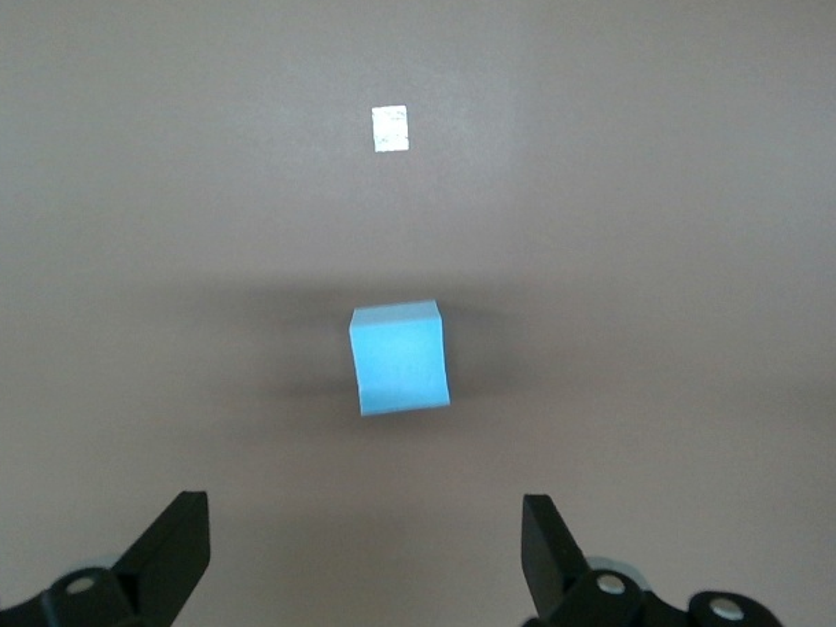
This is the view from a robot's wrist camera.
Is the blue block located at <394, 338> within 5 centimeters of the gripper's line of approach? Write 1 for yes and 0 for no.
1
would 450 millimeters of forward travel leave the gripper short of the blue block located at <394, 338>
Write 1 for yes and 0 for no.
0
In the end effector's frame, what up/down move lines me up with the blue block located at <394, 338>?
2.3 centimeters up
